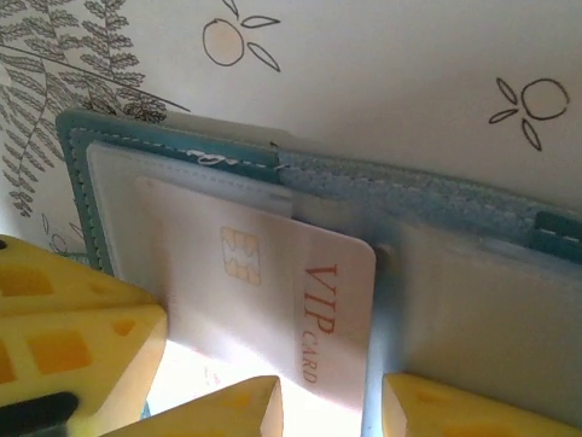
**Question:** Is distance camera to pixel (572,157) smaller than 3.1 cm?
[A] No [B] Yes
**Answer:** [A] No

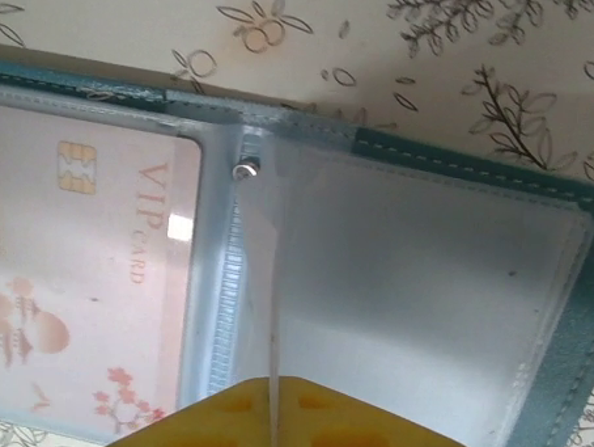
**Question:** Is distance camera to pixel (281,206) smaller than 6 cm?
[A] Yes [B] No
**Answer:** [B] No

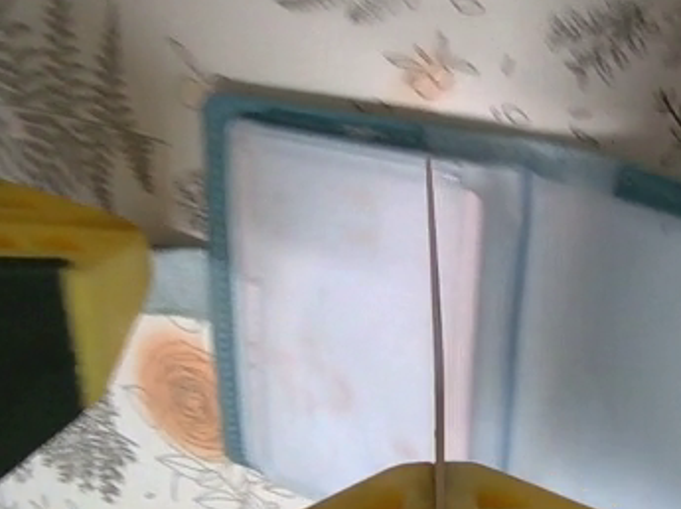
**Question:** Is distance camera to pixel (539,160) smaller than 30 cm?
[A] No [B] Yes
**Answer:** [B] Yes

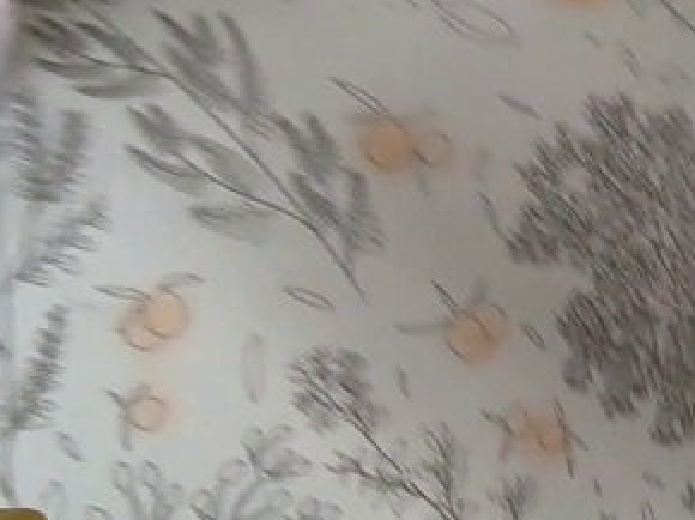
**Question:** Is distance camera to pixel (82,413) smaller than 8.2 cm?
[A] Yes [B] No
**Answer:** [B] No

